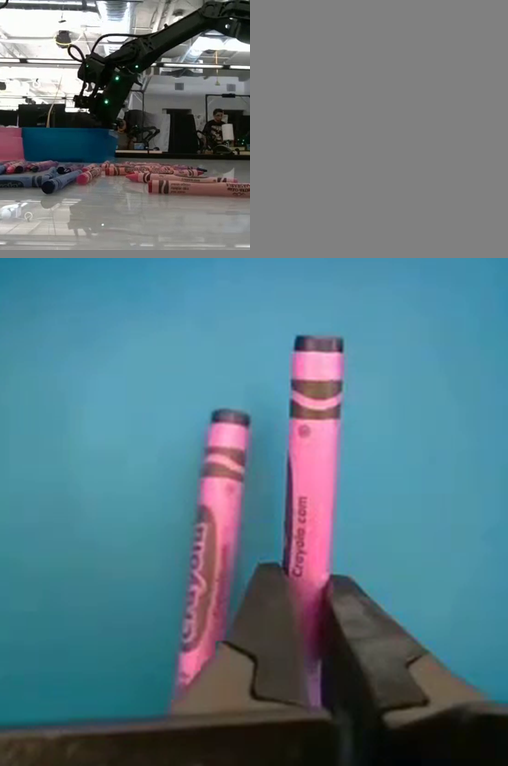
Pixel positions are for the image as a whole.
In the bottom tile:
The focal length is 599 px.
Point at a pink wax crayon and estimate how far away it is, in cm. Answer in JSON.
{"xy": [304, 474], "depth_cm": 10.3}
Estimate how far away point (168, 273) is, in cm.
15.0
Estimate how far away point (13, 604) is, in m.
0.131
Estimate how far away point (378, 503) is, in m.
0.143
